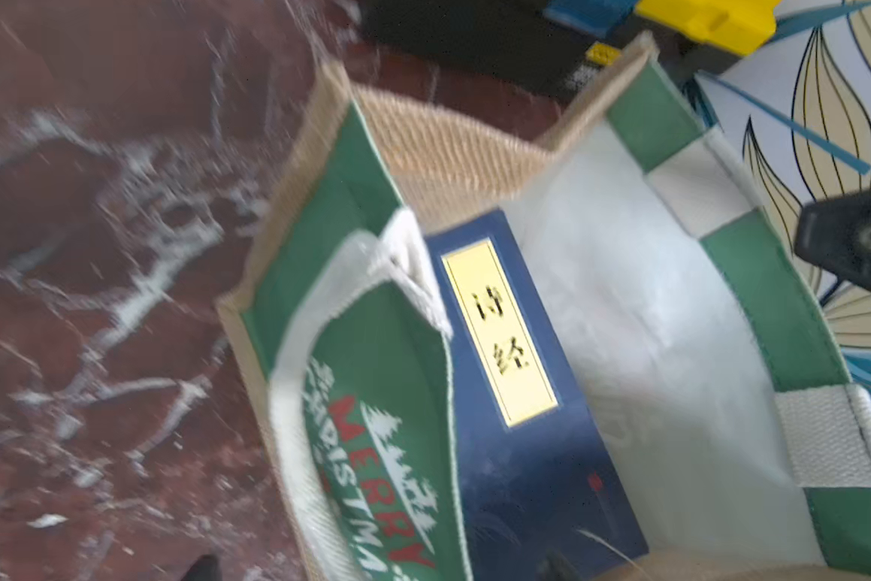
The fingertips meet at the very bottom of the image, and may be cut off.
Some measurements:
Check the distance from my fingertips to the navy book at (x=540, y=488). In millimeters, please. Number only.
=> 191
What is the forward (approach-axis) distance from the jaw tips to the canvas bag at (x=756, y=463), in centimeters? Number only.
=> 12.1
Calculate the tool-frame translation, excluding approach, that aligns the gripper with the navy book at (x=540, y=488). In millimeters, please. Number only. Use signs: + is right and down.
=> 84, 116
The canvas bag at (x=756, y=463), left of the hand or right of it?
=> right
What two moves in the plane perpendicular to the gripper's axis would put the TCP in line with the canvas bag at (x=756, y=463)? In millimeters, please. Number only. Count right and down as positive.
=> 185, 94
